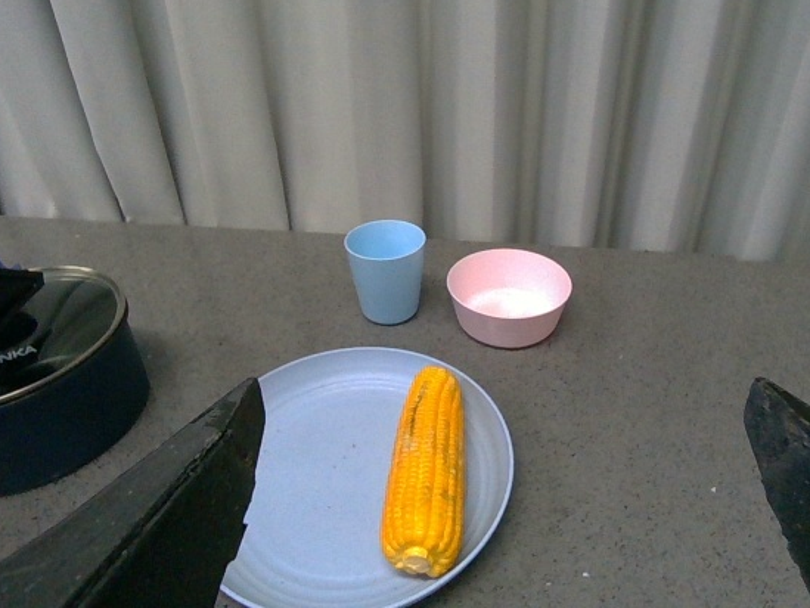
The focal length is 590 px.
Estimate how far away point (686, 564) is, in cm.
35.9
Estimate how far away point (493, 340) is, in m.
0.538
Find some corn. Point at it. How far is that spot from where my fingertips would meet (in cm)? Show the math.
Where the fingertips would meet: at (490, 393), depth ≈ 10.0 cm
Corn: at (422, 518), depth ≈ 34.0 cm
Ahead = object depth − fingertip depth = 34.0 − 10.0 = 24.0 cm
Right of the fingertips ≈ -2.1 cm
Down from the fingertips ≈ 12.7 cm
Straight-line distance = √(ahead² + right² + down²) = √(24.0² + (-2.1)² + 12.7²) = 27.2 cm
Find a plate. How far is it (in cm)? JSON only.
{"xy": [312, 552], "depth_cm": 36.4}
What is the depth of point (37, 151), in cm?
72.3
